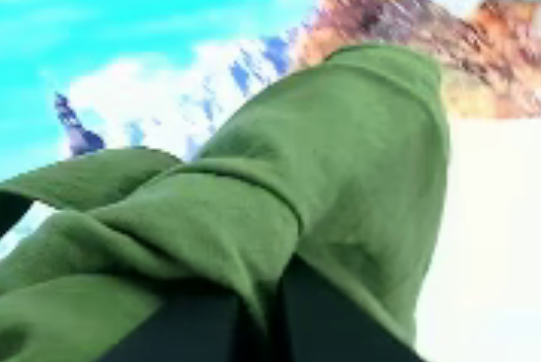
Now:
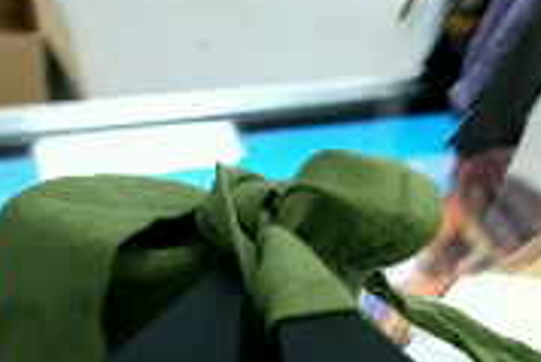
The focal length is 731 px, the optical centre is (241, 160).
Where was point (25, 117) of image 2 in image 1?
out of view
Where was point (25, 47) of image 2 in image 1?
out of view
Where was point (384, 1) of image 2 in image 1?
out of view
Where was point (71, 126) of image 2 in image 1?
out of view
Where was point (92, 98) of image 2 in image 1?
out of view
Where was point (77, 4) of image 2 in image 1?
out of view
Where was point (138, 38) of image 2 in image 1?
out of view
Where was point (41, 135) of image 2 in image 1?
out of view
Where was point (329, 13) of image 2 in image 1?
out of view
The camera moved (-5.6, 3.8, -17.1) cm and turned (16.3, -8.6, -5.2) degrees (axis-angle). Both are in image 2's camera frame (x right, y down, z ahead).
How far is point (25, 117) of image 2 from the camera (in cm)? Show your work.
In image 1: out of view, so can't triangulate
Depth by eye ≈ 97.3 cm
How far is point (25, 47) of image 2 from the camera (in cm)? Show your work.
In image 1: out of view, so can't triangulate
Depth by eye ≈ 95.3 cm
